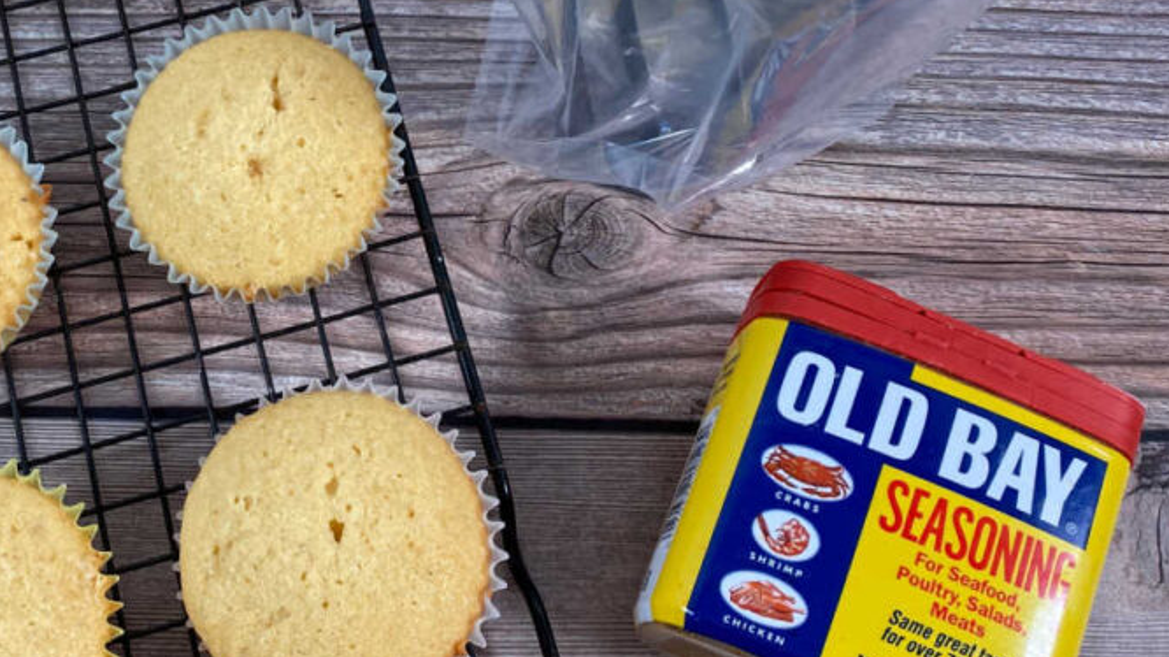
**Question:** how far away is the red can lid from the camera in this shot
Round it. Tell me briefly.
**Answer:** Depth: 0.44 m.

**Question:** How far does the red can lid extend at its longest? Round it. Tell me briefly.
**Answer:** It's about 0.08 m long.

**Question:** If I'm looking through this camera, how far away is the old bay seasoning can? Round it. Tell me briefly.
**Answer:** Roughly 0.43 m.

